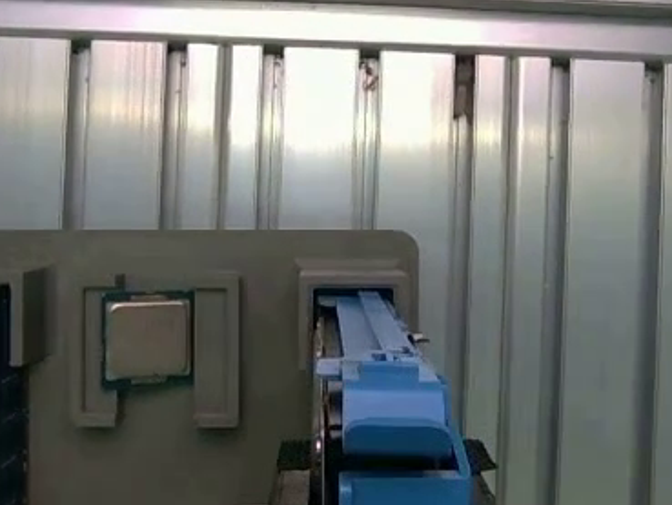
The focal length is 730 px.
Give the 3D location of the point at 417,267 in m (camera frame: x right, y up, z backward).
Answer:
(0.033, -0.006, -0.297)

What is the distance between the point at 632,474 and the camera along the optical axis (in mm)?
310

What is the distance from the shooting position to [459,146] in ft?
1.001

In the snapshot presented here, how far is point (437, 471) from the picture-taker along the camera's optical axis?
0.127m

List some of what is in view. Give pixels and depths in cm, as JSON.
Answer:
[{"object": "disk", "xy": [388, 438], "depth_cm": 12.6}]

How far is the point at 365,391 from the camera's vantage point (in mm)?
134

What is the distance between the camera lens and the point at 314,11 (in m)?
0.296

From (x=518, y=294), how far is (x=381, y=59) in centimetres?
11.3

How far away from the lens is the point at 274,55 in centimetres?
30.0

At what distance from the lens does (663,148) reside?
30.2cm

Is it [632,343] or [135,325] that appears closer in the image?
[135,325]

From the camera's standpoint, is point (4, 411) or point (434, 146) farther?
point (434, 146)

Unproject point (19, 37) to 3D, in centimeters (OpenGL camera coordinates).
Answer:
(-13.2, 9.0, -29.4)

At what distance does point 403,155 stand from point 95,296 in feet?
0.444

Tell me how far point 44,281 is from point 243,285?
0.078 m

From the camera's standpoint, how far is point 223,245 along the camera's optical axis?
28.9 centimetres

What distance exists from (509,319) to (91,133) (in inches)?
7.47
